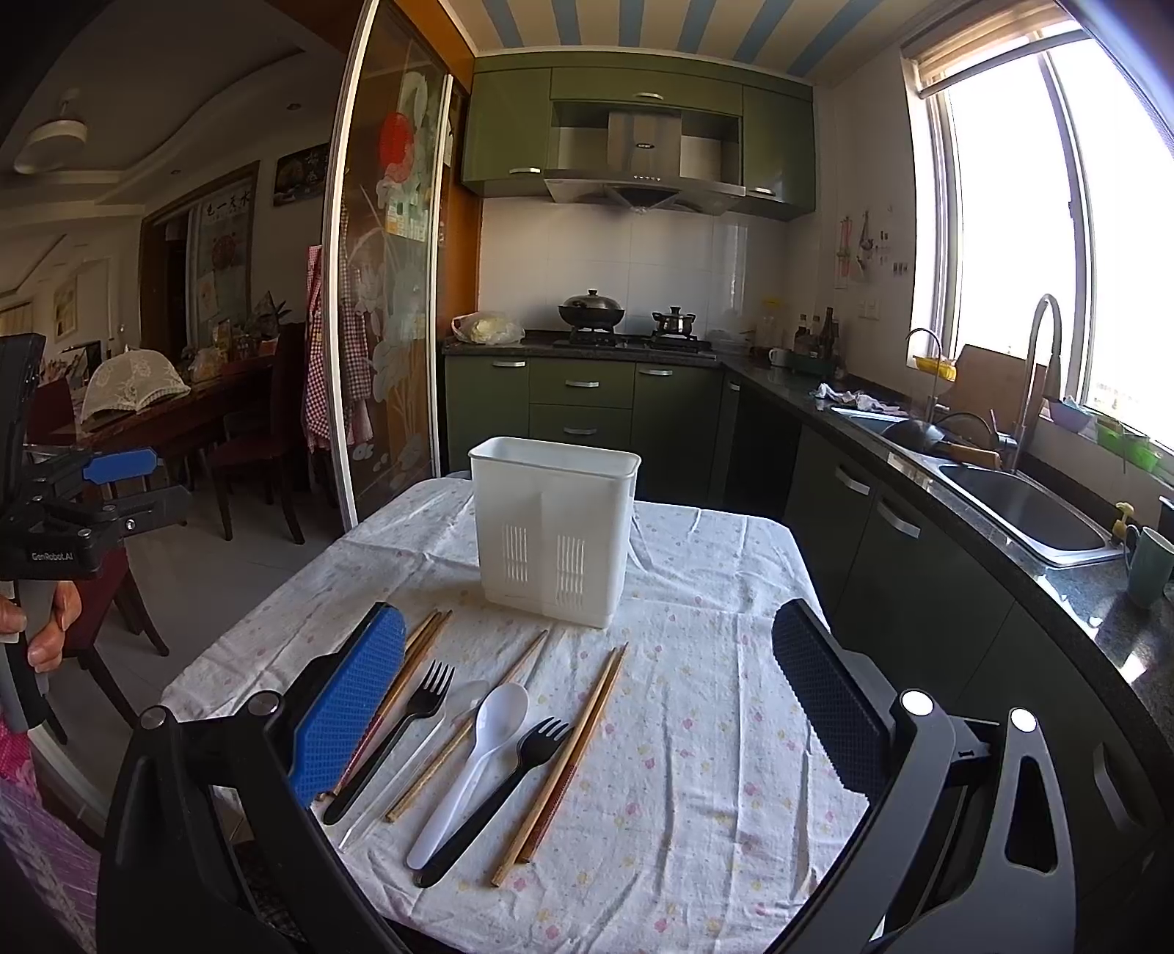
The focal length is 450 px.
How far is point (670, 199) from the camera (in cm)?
195.5
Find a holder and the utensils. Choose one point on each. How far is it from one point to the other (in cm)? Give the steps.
Holder: pixel (555, 529), depth ≈ 38.7 cm
Utensils: pixel (478, 742), depth ≈ 28.6 cm
Difference across the image ≈ 15.8 cm
Depth difference = 38.7 − 28.6 = 10.1 cm
Distance = √(difference across the image² + depth difference²) = √(15.8² + 10.1²) = 18.8 cm
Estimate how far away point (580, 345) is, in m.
2.043
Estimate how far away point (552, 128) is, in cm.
170.4
